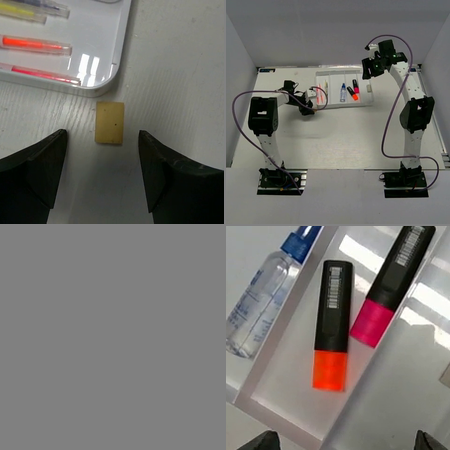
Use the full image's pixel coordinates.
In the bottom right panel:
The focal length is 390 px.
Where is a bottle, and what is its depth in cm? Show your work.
Pixel: (269, 283)
Endpoints: (256, 272), (290, 291)
Apparent size = √((290 − 256)² + (291 − 272)²) = 39 px
True size ≈ 3.0 cm
Depth = focal length × true size ÷ apparent size = 390 × 3.0 ÷ 39 = 30.0 cm
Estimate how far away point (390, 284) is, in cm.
30.2
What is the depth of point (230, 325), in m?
0.31
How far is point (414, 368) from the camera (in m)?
0.32
